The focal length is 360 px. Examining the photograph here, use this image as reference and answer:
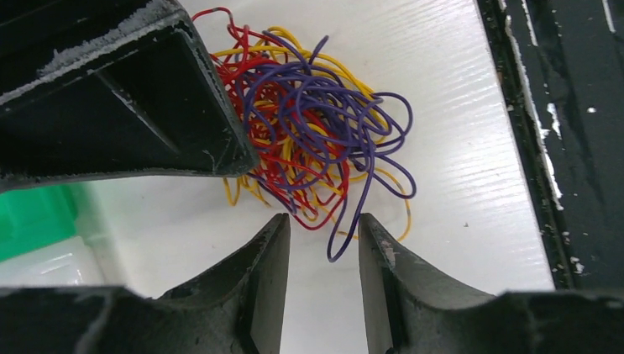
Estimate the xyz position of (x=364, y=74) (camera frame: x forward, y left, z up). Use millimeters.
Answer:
(189, -28, 54)

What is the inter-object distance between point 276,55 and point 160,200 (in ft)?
0.419

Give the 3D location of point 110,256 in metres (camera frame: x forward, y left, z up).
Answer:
(0.265, 0.144, -0.056)

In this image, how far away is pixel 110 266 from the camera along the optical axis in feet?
0.864

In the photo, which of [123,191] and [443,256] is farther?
[123,191]

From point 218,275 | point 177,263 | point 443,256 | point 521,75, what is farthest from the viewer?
point 177,263

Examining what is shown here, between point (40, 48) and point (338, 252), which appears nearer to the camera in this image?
point (40, 48)

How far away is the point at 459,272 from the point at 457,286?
0.424 feet

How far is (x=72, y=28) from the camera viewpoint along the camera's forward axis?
0.090m

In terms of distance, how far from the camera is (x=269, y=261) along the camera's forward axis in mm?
95

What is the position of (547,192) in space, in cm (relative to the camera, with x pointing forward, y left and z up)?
(17.1, -11.5, -0.8)

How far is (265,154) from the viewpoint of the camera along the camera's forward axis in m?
0.178

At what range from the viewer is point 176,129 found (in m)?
0.119

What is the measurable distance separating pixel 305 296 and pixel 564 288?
5.56 inches

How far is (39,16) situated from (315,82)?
0.099 meters

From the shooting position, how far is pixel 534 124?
16.8cm

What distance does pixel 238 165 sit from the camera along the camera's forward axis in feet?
0.470

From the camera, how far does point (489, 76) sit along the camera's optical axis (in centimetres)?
17.0

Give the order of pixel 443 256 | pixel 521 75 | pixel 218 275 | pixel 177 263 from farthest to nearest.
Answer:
1. pixel 177 263
2. pixel 443 256
3. pixel 521 75
4. pixel 218 275

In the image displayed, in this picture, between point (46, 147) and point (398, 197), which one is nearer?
point (46, 147)

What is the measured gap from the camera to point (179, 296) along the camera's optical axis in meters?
0.070

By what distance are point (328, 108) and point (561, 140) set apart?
0.364ft
